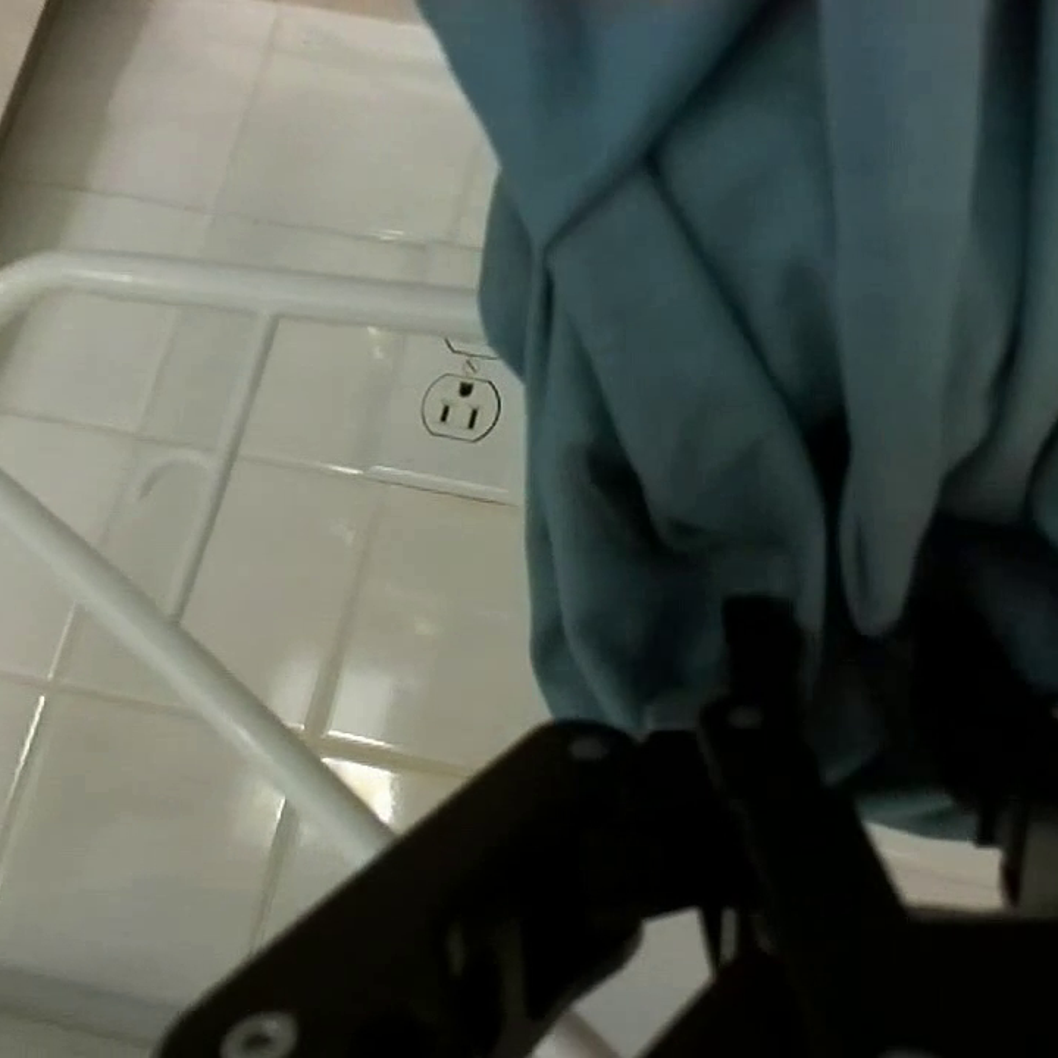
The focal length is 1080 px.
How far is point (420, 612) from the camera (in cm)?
45.0
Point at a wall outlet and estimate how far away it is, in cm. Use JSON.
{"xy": [463, 394], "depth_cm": 46.8}
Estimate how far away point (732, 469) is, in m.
0.147
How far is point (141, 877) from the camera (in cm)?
42.9
